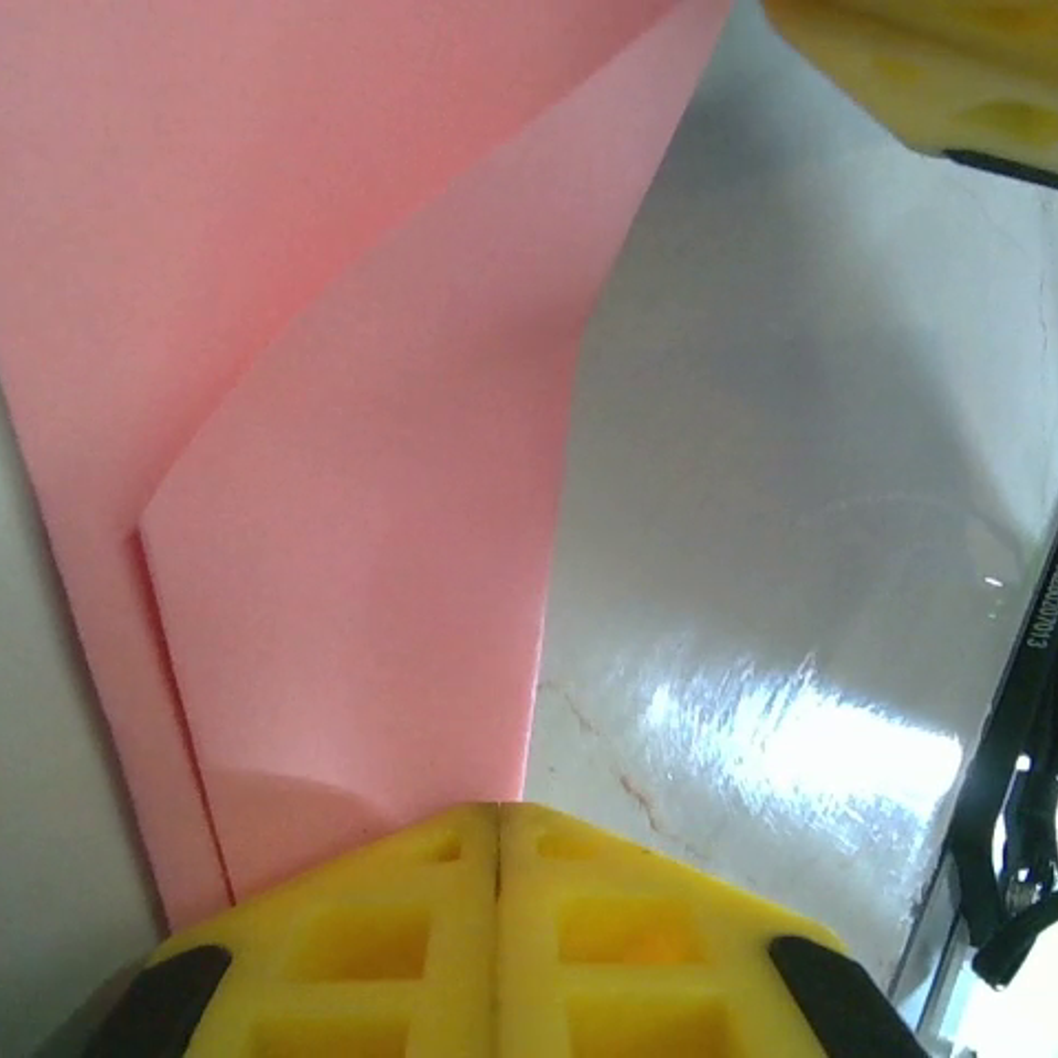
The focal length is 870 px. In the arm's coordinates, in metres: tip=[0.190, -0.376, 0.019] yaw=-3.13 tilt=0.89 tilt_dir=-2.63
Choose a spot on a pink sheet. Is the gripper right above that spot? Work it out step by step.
Pink sheet: pixel (289, 247)
Going straight down, the gripper lands at: (464, 837)
Offset right in the picture ≈ -0.022 m
Offset up in the picture ≈ 0.060 m
Picture right, in the arm's axes = (cos(yaw), sin(yaw)) = (cos(-3.13), sin(-3.13)) = (-1.000, -0.012)
Picture up, in the arm's axes = (-sin(yaw), cos(yaw)) = (0.012, -1.000)
Move = offset right × picture right + offset up × picture up = -0.022 × (-1.000, -0.012) + 0.060 × (0.012, -1.000) = (0.023, -0.060) m
Target = tip + move = (0.190, -0.376) + (0.023, -0.060) = (0.213, -0.436) m
Distance to move = √(0.023² + (-0.060)²) = 0.064 m
Lined up (within 0.02 m)? 0.064 ≥ 0.02, so no
